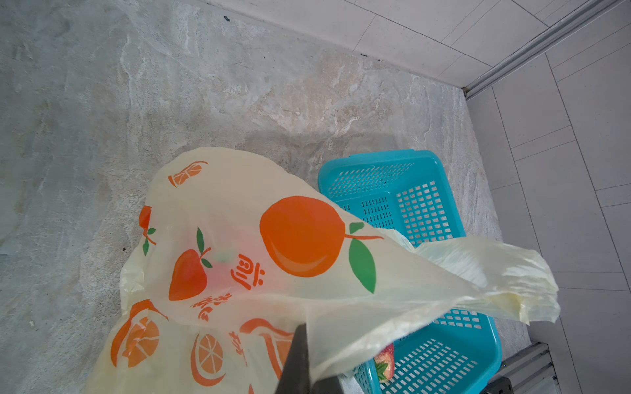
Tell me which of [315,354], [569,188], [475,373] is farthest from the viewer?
[569,188]

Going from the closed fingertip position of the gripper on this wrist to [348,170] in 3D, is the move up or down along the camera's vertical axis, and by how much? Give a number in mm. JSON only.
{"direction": "up", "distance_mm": 96}

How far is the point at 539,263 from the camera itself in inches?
6.15

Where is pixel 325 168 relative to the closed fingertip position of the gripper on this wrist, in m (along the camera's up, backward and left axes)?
(0.097, -0.221, -0.025)

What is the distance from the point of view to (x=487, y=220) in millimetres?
598

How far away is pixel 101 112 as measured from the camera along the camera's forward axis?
0.934 feet

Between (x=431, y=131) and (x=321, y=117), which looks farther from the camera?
(x=431, y=131)

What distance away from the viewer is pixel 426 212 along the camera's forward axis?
1.383ft

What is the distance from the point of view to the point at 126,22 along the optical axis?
31.9cm

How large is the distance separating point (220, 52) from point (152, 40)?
0.311 feet

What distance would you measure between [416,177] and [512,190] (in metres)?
0.421

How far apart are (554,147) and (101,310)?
36.85 inches

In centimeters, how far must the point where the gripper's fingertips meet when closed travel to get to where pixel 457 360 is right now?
39.2

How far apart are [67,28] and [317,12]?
15.47 inches

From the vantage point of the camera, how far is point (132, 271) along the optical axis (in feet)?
0.762

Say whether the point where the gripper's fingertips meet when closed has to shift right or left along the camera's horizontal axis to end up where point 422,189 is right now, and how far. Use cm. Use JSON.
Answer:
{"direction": "right", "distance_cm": 22.0}

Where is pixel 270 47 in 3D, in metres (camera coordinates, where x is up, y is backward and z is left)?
(0.274, -0.414, 0.071)

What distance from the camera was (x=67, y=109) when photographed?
0.271 m

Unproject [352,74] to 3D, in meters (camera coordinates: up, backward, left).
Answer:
(0.269, -0.490, -0.098)

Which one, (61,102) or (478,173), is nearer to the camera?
(61,102)

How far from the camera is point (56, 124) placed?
0.264 metres

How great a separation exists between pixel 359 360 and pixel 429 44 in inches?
26.54

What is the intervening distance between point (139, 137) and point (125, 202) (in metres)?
0.084

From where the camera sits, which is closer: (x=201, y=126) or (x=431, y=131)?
(x=201, y=126)

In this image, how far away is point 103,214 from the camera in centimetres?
26.4

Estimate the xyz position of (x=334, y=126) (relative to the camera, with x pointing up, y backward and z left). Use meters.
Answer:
(0.142, -0.437, -0.051)

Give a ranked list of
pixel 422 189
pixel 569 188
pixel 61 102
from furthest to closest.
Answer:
pixel 569 188
pixel 422 189
pixel 61 102
